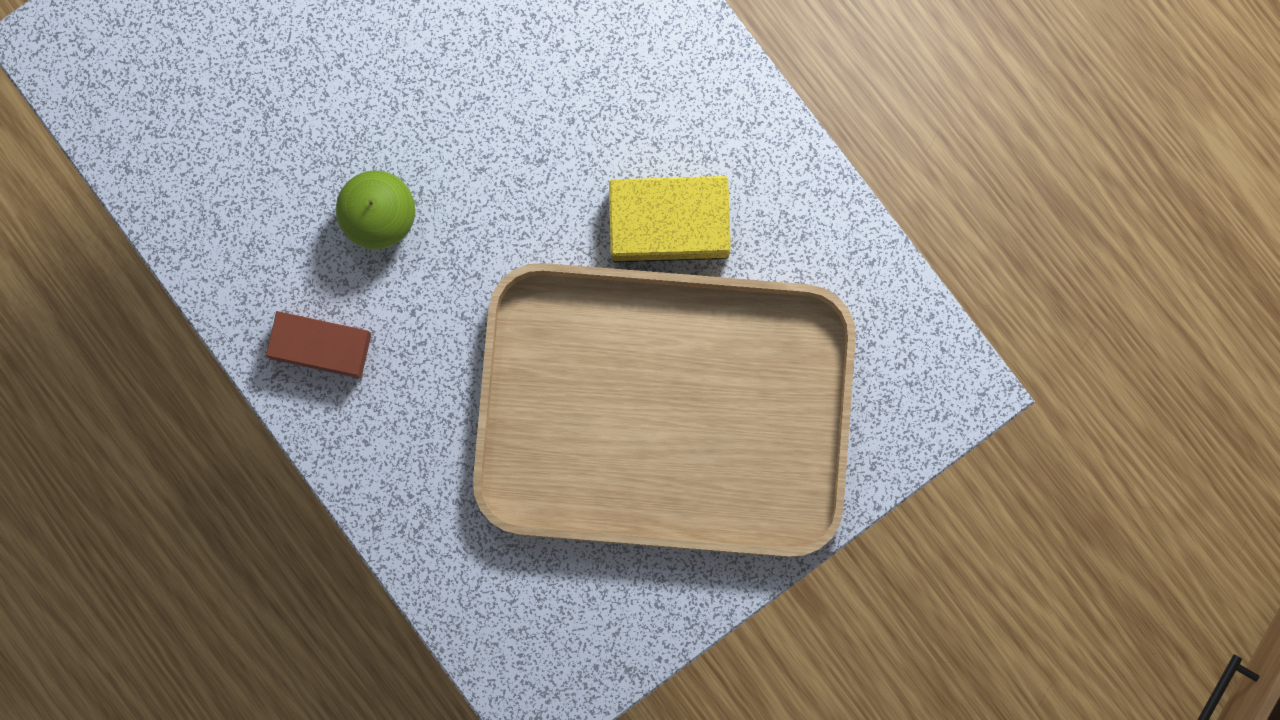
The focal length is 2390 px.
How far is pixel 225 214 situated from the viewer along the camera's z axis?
2010mm

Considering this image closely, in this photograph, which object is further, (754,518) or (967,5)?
(967,5)

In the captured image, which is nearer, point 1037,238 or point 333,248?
point 333,248

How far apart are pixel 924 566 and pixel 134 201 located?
108.2 cm

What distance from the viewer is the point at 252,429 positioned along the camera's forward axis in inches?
107.24

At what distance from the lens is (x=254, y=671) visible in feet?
8.832

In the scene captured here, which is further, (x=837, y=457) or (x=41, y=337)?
(x=41, y=337)

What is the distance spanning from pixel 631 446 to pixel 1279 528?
3.398 ft

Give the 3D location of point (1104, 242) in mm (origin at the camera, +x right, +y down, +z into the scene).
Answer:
(533, -135, 2747)

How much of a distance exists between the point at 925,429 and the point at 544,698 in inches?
15.16

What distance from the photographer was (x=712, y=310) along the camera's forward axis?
1.997 metres

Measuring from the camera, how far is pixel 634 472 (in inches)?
78.00

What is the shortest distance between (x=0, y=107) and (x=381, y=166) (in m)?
0.925

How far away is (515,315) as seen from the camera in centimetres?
199.7

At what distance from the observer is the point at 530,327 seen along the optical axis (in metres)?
1.996

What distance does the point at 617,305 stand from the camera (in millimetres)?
1998

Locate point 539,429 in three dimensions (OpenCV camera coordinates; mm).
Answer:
(-83, 58, 1986)
